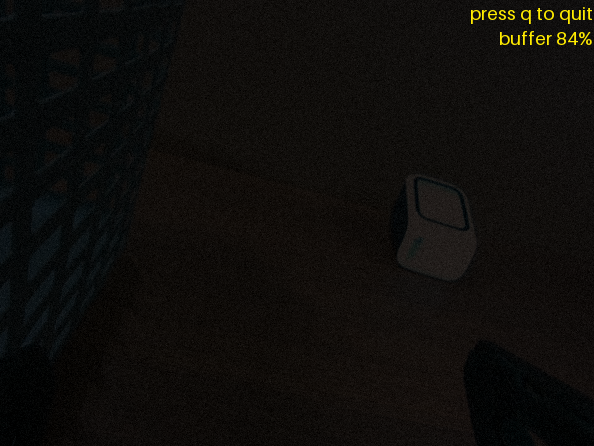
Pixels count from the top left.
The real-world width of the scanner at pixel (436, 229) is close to 11.0 cm.
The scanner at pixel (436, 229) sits 48.2 cm from the camera.
